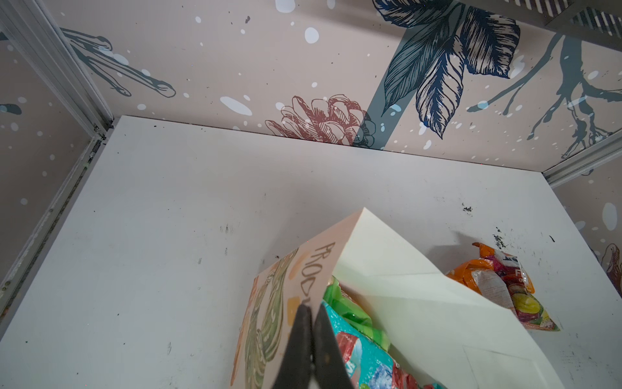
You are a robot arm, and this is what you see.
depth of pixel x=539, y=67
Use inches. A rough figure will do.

Around 16 inches.

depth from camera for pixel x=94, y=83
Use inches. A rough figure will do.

About 16 inches.

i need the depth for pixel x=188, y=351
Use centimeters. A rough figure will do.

I'd estimate 29 centimeters.

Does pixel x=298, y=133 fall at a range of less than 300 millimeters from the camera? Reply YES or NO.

NO

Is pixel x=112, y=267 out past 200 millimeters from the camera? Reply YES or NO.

YES

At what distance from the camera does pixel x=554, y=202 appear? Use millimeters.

The depth is 609 millimeters.

